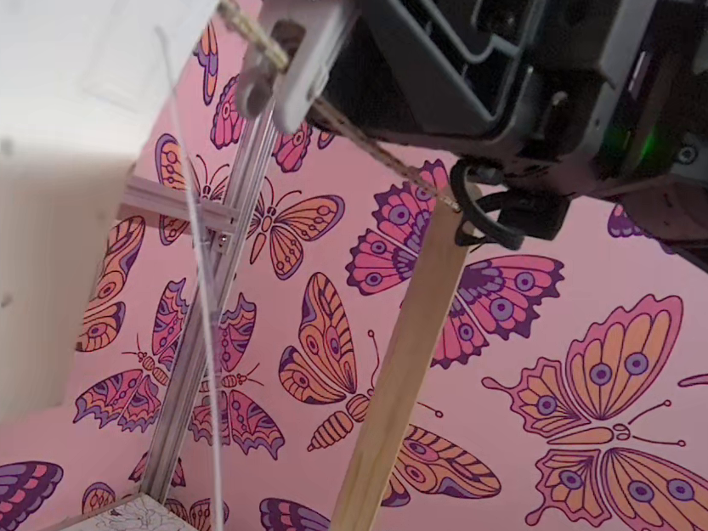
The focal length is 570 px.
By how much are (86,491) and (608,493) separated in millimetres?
614

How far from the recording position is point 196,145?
2.319 ft

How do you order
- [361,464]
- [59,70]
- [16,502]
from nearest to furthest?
[59,70], [361,464], [16,502]

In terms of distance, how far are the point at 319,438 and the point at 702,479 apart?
1.307 ft

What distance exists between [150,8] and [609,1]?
118mm

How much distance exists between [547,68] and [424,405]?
0.59 metres

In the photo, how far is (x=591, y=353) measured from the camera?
676mm

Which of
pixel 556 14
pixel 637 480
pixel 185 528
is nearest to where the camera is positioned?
pixel 556 14

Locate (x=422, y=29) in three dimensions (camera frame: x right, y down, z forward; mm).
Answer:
(14, -52, 153)

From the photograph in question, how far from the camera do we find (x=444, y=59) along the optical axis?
0.16 m

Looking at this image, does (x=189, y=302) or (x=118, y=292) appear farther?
(x=189, y=302)

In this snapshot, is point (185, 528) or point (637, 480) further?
point (185, 528)

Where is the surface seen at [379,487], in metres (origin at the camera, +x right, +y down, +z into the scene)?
(0.015, 0.141, 0.385)

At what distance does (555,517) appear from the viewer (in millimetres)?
669

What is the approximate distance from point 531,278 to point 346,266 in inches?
8.29

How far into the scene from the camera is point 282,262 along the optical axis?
0.78m

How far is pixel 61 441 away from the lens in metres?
0.60

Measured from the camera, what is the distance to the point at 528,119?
0.18 m

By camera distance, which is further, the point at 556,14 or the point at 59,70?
the point at 556,14

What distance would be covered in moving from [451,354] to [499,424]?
0.09 metres

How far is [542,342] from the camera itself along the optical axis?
27.26 inches

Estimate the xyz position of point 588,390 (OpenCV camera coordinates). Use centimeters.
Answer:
(24.0, 13.0, 67.5)

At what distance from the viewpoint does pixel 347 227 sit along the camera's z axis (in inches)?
29.84
